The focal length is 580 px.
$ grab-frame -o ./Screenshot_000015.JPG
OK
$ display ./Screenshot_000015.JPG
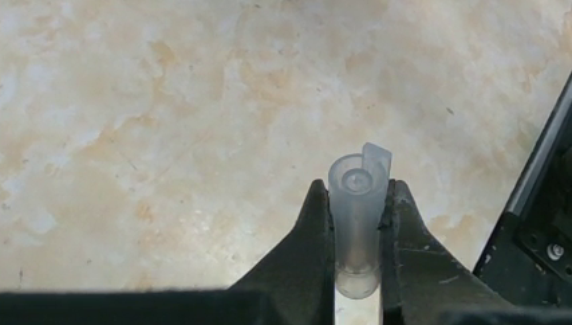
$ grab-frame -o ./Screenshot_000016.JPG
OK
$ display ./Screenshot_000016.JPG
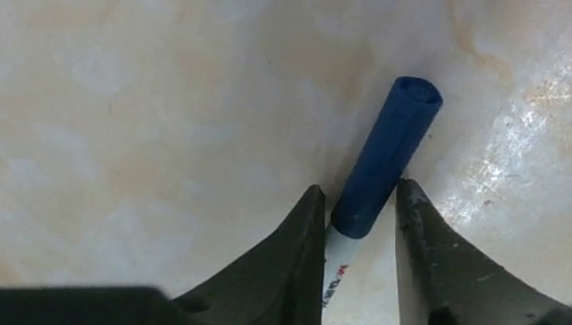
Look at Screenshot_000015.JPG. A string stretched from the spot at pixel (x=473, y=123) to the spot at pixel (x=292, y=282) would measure 43.8 cm.
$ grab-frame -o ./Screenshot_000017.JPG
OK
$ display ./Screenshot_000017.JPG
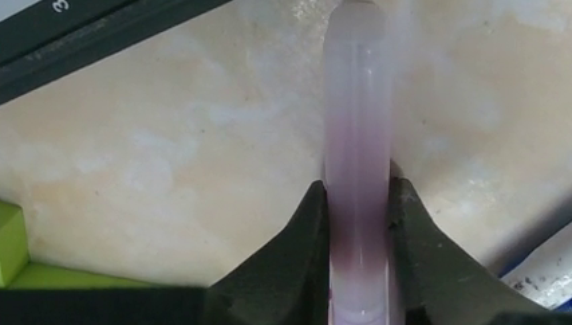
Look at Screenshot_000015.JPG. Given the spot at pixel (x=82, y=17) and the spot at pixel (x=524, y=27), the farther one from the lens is the spot at pixel (x=524, y=27).
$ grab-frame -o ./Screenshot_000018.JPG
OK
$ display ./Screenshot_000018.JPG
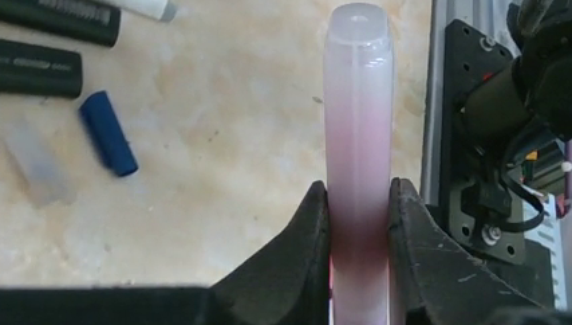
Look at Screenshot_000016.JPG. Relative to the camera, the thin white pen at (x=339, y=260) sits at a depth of 16.0 cm.
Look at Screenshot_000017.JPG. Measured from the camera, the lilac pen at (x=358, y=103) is 11.2 cm away.
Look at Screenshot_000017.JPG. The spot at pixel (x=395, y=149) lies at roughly 14.3 cm from the camera.
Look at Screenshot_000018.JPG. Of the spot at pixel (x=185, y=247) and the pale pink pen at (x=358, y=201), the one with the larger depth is the spot at pixel (x=185, y=247).
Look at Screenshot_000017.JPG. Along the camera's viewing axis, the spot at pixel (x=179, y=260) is 18.8 cm out.
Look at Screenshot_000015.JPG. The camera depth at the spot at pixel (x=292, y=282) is 8.8 cm.
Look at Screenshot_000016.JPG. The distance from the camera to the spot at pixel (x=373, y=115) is 14.2 cm.
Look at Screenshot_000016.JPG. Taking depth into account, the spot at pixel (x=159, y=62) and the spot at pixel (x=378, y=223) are 6.9 cm apart.
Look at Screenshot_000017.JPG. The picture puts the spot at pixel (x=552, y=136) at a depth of 12.8 cm.
